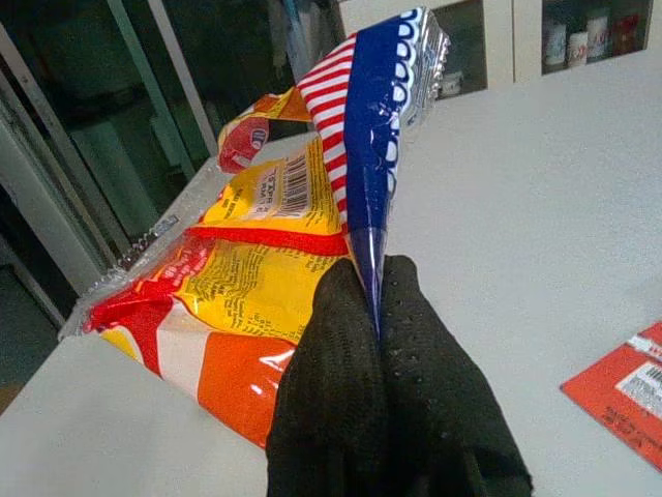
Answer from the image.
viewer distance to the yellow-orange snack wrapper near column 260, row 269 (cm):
14.0
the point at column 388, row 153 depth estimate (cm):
9.3
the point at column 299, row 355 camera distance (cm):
6.9
